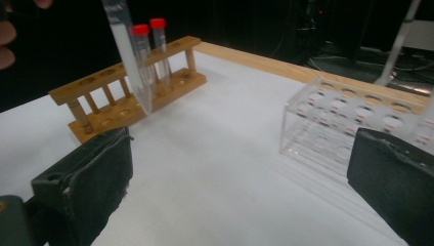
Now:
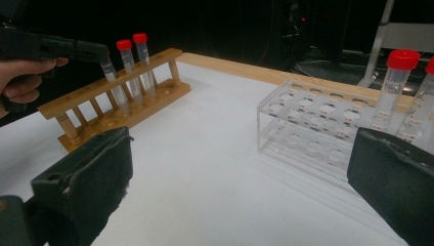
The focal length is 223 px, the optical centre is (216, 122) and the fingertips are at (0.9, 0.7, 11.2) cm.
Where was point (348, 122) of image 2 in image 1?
[388, 128]
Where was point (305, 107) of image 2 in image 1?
[338, 108]
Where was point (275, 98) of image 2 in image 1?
[304, 97]
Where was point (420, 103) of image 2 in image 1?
out of view
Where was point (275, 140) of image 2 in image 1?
[300, 142]
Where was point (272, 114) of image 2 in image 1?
[300, 114]
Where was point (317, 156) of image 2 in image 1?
[346, 162]
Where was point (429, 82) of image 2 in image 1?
out of view
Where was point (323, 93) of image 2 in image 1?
[358, 95]
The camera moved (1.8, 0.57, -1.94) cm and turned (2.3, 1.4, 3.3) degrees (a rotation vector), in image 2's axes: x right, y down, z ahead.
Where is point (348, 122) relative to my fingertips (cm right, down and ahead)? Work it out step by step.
Same point in image 1: (388, 128)
Lens distortion: small
Without the rotation = (388, 128) rotated by (-2.3, -1.4, -3.3) degrees = (380, 127)
Disparity in x = 380 − 348 = 32 px
Pixels from centre = 380 − 216 = 164 px
Depth = (focal length × move right − pixels from centre × move ahead) ÷ disparity = (223 × 1.8 − 164 × (-1.94)) ÷ 32 = (401.4 − (-318.16)) ÷ 32 = 719.56 ÷ 32 = 22.5 cm
Right of the camera = (x − centre x) × depth ÷ focal length = (348 − 216) × 22.5 ÷ 223 = 13.3 cm
Down from the camera = (y − centre y) × depth ÷ focal length = (122 − 122) × 22.5 ÷ 223 = 0.0 cm
From the fingertips = (right, down, depth) − fingertips = (13.3, 0.0, 22.5) − (0.9, 0.7, 11.2) = (12.4, -0.7, 11.3) cm
If I closed now, would that point be between the fingertips? no
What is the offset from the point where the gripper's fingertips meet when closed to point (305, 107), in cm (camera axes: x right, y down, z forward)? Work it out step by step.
Same point in image 1: (338, 108)
Lens distortion: small
Without the rotation = (338, 108) rotated by (-2.3, -1.4, -3.3) degrees = (330, 110)
Disparity in x = 330 − 305 = 25 px
Pixels from centre = 330 − 216 = 114 px
Depth = (focal length × move right − pixels from centre × move ahead) ÷ disparity = (223 × 1.8 − 114 × (-1.94)) ÷ 25 = (401.4 − (-221.16)) ÷ 25 = 622.56 ÷ 25 = 24.9 cm
Right of the camera = (x − centre x) × depth ÷ focal length = (305 − 216) × 24.9 ÷ 223 = 9.9 cm
Down from the camera = (y − centre y) × depth ÷ focal length = (107 − 122) × 24.9 ÷ 223 = -1.7 cm
From the fingertips = (right, down, depth) − fingertips = (9.9, -1.7, 24.9) − (0.9, 0.7, 11.2) = (9.0, -2.4, 13.7) cm
If I closed now, would that point be between the fingertips? no
